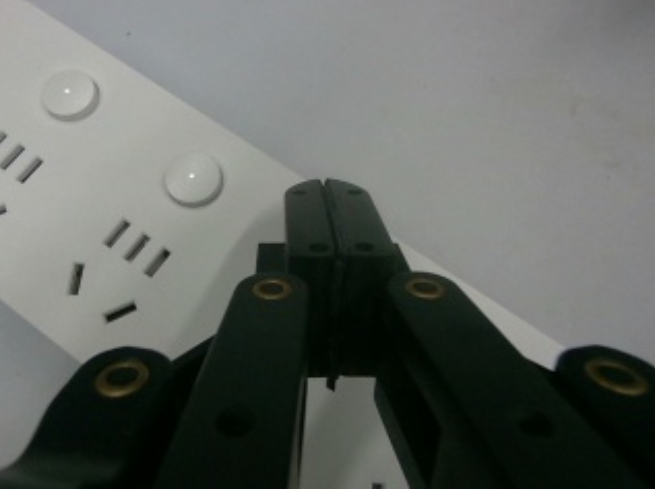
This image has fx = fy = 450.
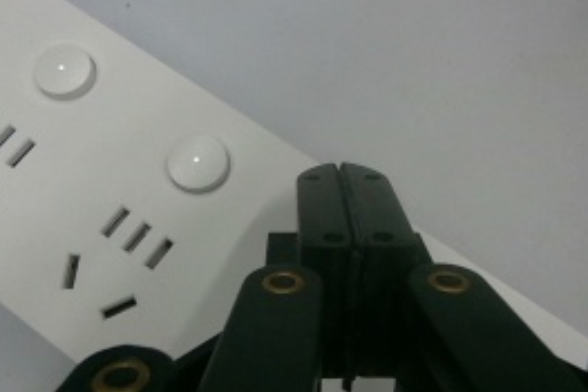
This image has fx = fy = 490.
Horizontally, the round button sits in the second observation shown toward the left.
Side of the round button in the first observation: left.
